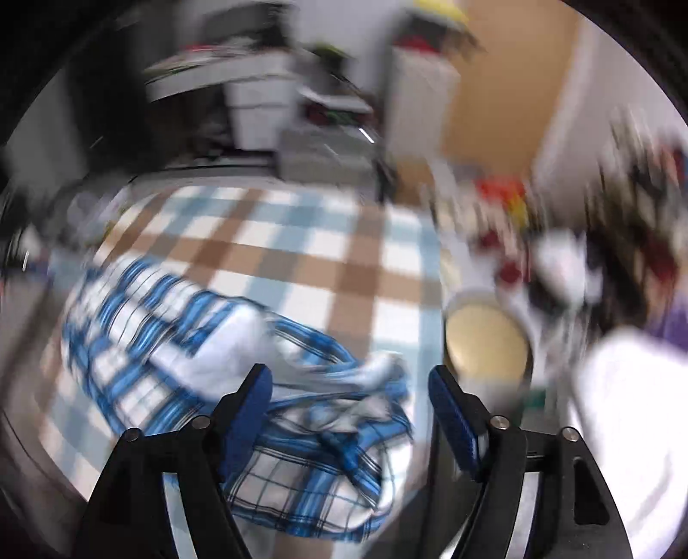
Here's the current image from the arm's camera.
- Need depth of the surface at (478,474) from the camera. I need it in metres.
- Looks like 0.059 metres.
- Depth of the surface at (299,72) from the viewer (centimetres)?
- It's 104.3 centimetres away.
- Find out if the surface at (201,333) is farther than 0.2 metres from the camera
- Yep.
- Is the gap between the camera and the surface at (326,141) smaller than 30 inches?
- Nope.
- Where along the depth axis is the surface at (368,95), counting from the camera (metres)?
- 1.209 metres from the camera.
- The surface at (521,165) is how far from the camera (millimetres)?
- 1450 millimetres or so.
